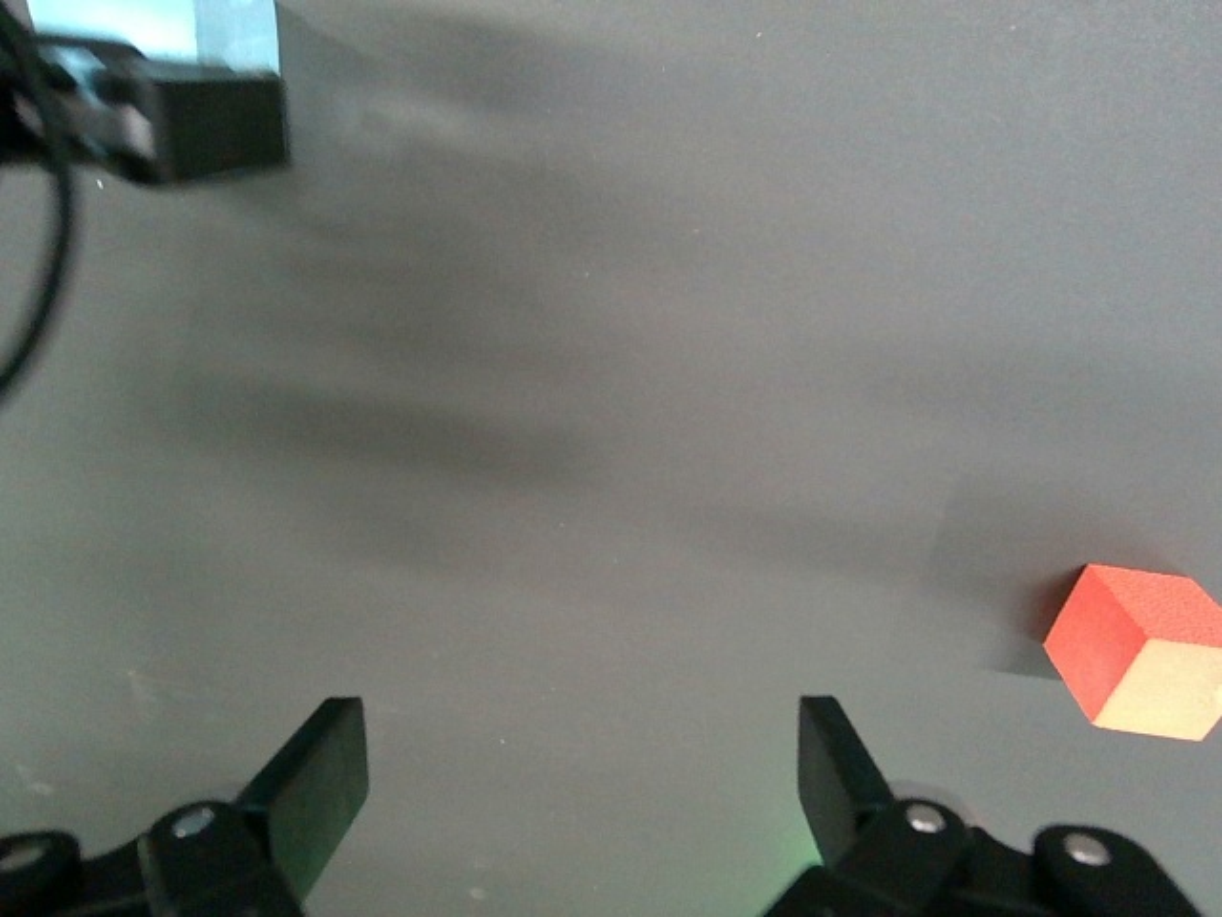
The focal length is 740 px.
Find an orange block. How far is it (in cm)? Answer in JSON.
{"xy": [1135, 640], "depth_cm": 36.5}
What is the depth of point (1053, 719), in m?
0.463
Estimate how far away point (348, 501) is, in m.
0.408
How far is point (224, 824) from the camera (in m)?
0.108
